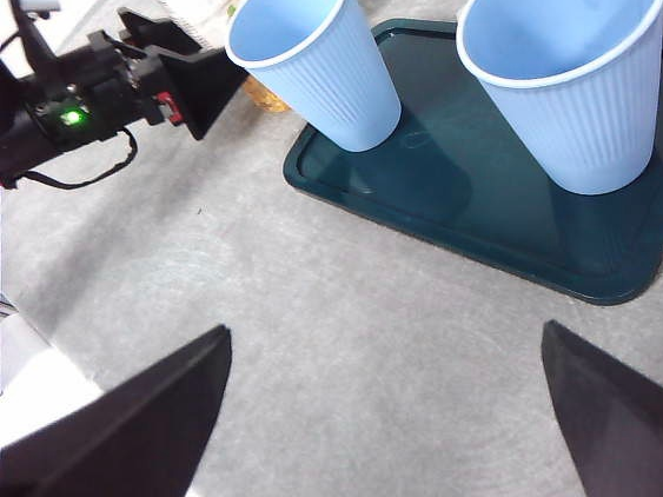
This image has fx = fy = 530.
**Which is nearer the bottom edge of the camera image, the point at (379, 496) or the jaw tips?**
The point at (379, 496)

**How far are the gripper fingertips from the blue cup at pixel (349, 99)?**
0.234 m

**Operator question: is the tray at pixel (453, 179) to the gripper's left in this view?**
No

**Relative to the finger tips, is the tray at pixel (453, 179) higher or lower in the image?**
Higher

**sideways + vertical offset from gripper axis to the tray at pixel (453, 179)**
Right: 0.043 m and down: 0.030 m

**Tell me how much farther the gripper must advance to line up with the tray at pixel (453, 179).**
0.217 m

